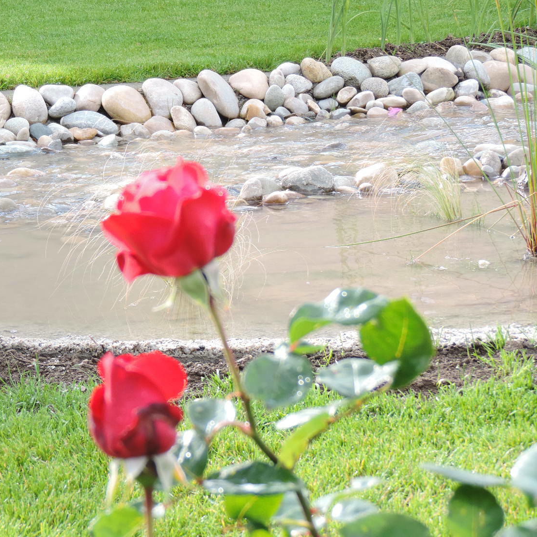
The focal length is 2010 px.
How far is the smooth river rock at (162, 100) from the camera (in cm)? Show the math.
Opposite edges: (145, 97), (183, 97)
Physical span ≈ 13.4 cm
Apparent span = 183 − 145 = 38 px
Distance = focal length × physical span ÷ apparent span = 2010 × 13.4 ÷ 38 = 708.8 cm
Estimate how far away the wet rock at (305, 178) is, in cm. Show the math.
Opposite edges: (279, 183), (333, 177)
Physical span ≈ 17.8 cm
Apparent span = √((333 − 279)² + (183 − 177)²) = 54 px
Distance = focal length × physical span ÷ apparent span = 2010 × 17.8 ÷ 54 = 662.6 cm
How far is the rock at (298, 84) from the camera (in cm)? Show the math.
Opposite edges: (285, 82), (312, 83)
Physical span ≈ 9.3 cm
Apparent span = √((312 − 285)² + (83 − 82)²) = 27 px
Distance = focal length × physical span ÷ apparent span = 2010 × 9.3 ÷ 27 = 692.3 cm
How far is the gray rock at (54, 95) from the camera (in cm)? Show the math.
Opposite edges: (42, 97), (71, 87)
Physical span ≈ 10.2 cm
Apparent span = √((71 − 42)² + (97 − 87)²) = 31 px
Distance = focal length × physical span ÷ apparent span = 2010 × 10.2 ÷ 31 = 661.4 cm
